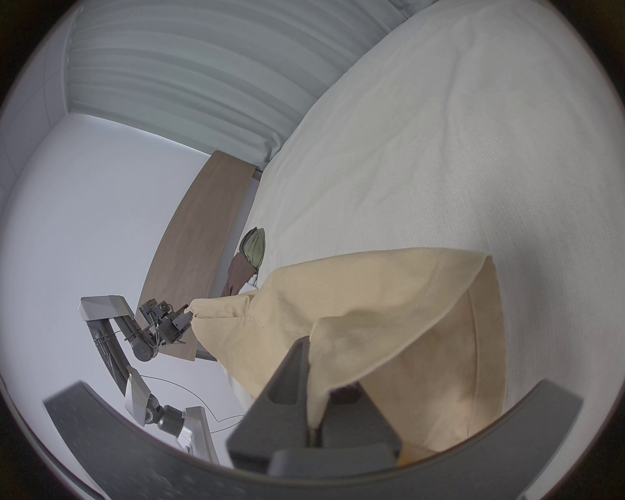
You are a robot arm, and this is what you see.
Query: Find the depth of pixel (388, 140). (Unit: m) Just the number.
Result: 0.209
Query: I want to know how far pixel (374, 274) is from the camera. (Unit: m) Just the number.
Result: 0.122
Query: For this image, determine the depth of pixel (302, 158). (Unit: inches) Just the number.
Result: 21.4
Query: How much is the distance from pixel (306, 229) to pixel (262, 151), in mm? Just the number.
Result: 1198
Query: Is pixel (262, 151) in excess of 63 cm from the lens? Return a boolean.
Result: True
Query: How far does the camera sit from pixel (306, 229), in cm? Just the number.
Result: 33.6
